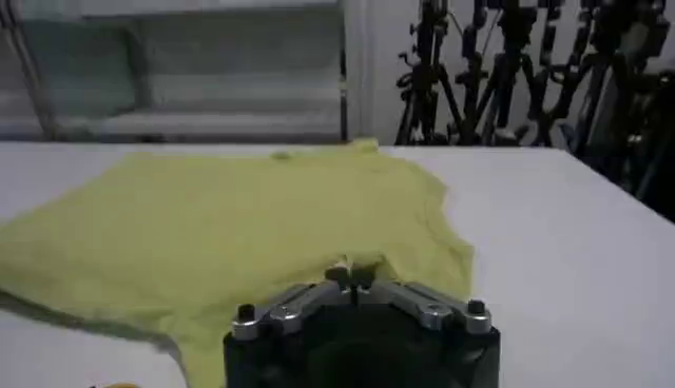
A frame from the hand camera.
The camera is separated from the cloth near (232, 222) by 15.5 inches.
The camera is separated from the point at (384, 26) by 56.0 inches.
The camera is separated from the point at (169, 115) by 49.7 inches.
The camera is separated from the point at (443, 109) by 55.4 inches.
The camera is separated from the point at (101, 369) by 8.8 inches.
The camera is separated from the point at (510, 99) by 46.3 inches.
